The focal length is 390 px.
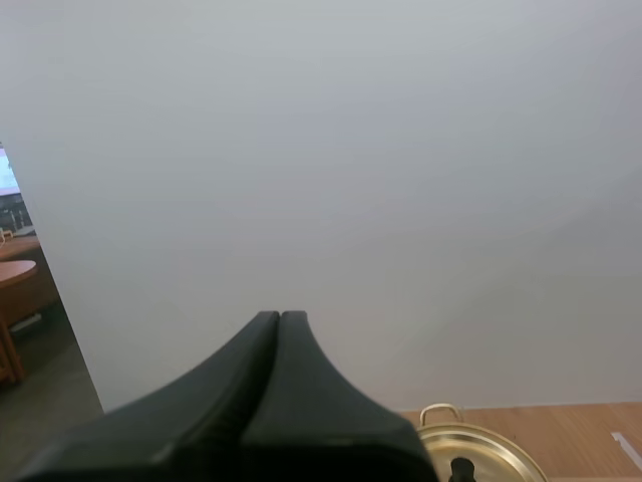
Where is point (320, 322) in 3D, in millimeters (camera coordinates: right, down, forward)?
(-11, 123, 580)

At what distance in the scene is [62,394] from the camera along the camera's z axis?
6.031 feet

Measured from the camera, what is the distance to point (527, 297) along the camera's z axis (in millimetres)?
542

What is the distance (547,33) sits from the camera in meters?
0.447

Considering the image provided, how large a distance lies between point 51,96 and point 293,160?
326mm

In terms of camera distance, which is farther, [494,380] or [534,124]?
[494,380]

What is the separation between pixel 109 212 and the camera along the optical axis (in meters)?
0.549

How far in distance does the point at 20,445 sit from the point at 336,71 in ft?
6.338

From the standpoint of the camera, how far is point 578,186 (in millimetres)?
495

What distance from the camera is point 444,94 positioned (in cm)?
47.5

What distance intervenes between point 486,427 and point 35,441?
1812mm

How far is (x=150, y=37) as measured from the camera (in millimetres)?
474

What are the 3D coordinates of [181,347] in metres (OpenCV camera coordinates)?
(-0.232, 0.171, 0.614)

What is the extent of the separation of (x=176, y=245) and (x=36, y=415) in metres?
1.758

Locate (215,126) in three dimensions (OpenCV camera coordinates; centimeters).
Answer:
(-14.5, -14.7, 50.1)

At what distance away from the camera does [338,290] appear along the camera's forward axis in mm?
563

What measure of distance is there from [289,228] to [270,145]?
11.5 centimetres

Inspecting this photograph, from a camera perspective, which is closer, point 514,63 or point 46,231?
point 514,63

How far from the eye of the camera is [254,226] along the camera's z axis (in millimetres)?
543

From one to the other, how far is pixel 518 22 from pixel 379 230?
0.294 m
